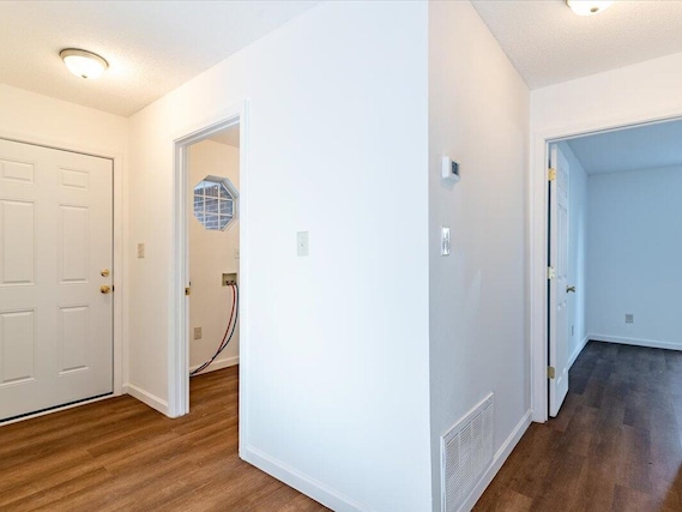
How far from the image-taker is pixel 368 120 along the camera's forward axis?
1.64 m

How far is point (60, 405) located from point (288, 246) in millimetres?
2452

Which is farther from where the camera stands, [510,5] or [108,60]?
[108,60]

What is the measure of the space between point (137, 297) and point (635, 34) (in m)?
3.78

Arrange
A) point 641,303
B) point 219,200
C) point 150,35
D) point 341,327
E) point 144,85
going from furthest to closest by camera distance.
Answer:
point 641,303 → point 219,200 → point 144,85 → point 150,35 → point 341,327

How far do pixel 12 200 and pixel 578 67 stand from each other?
392 centimetres

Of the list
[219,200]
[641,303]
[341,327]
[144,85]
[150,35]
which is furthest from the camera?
[641,303]

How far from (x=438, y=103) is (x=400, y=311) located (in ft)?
2.78

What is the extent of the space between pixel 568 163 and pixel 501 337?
2332 millimetres

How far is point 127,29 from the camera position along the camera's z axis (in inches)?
79.5

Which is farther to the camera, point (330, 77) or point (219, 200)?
point (219, 200)

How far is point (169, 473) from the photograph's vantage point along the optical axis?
2.06m

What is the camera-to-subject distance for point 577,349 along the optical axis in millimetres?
4585

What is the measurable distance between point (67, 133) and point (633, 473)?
14.4 ft

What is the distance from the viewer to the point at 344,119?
1.73 metres

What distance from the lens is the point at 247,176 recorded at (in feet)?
7.25

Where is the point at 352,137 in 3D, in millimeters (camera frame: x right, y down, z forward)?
(54, -530, 1693)

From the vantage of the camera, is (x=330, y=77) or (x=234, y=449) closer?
(x=330, y=77)

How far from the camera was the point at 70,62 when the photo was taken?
7.32 feet

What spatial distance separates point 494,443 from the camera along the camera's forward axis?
2040mm

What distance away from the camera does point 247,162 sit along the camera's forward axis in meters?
2.21

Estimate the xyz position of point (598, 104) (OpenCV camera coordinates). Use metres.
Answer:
(1.67, -0.98, 2.46)

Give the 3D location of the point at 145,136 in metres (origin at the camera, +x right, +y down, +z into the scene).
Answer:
(-1.58, -0.97, 3.06)
